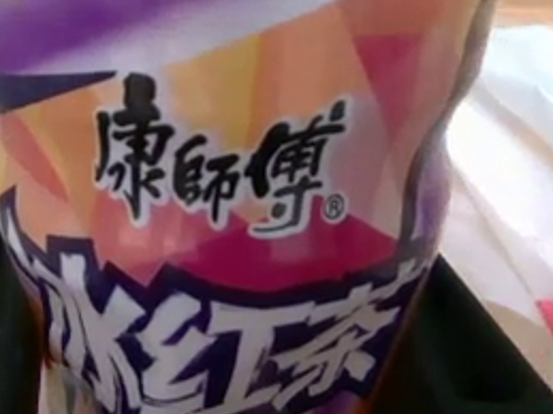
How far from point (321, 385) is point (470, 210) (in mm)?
119

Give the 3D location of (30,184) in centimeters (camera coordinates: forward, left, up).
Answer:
(7.0, 2.6, 0.2)

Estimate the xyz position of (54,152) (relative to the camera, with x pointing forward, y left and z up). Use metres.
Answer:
(0.066, 0.022, 0.005)

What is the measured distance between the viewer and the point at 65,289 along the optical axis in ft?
0.245

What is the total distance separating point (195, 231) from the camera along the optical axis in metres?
0.067

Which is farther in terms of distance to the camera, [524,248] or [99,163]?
[524,248]

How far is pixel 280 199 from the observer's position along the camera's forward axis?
0.220 ft

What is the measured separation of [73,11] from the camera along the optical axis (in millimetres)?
58

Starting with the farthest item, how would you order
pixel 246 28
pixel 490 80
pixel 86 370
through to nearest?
pixel 490 80 → pixel 86 370 → pixel 246 28

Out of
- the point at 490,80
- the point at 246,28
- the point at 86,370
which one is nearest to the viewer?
the point at 246,28

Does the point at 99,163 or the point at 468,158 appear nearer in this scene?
the point at 99,163

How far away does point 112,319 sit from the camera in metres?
0.073

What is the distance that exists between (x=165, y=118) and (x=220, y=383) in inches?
1.24

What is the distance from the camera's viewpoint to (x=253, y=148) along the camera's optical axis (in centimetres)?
6.4

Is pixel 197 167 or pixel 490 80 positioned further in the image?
pixel 490 80

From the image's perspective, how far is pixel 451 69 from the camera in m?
0.070

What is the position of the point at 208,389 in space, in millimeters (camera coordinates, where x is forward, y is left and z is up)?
(77, 8, -20)

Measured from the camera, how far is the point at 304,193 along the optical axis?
68 mm

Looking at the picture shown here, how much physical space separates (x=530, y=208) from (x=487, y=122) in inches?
0.94

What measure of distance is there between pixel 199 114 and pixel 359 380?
42mm

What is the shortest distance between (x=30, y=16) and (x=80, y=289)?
0.029 metres

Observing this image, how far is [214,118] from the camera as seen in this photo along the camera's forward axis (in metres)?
0.062
